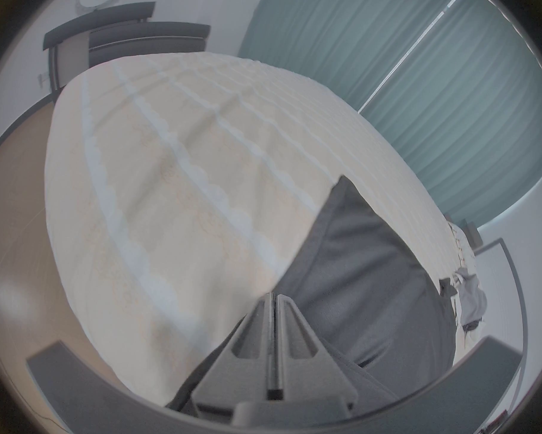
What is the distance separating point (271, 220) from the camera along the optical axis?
137 millimetres

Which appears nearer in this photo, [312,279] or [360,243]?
[312,279]

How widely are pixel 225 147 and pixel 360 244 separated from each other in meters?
0.186

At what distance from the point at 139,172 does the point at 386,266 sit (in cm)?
28.6

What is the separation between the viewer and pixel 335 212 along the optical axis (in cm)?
17.1

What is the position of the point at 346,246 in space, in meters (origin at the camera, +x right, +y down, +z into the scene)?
(0.078, 0.030, 0.149)

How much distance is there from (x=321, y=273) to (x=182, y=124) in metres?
0.211

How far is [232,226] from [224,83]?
0.317 m

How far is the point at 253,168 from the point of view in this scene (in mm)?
159

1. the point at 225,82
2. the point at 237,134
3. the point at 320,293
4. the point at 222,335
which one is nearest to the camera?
the point at 222,335

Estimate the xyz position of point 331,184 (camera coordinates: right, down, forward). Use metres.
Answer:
(0.085, -0.046, 0.206)

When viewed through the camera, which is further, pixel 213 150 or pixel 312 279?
pixel 213 150

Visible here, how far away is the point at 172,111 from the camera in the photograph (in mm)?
152

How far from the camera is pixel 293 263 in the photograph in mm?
123

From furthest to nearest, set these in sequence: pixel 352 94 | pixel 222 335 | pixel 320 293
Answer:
pixel 352 94, pixel 320 293, pixel 222 335

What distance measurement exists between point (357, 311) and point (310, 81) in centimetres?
107.9

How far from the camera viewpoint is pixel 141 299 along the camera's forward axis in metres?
0.071

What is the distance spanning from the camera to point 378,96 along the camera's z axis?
0.951 metres

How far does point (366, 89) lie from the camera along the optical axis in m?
0.974

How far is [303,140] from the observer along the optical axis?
23.8cm

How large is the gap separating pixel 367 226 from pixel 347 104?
105.5cm

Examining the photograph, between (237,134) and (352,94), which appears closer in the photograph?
(237,134)

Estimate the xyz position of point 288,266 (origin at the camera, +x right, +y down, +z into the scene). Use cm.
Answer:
(1.4, 4.0, 12.2)
